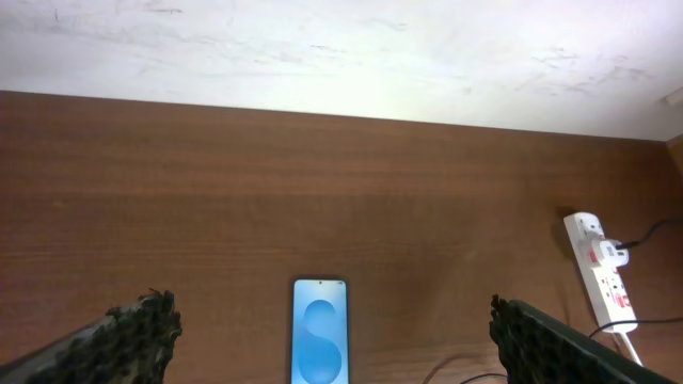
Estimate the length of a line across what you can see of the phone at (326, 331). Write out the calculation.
Actual span: about 7.2 cm
Opposite edges: (292, 331), (347, 331)
Span in pixels = 347 - 292 = 55 px
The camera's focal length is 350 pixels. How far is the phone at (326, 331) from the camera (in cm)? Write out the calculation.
Depth = focal length * actual span / span in pixels = 350 * 7.2 / 55 = 45.8 cm
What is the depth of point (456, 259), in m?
0.560
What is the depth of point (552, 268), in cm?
60.8
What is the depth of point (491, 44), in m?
0.483
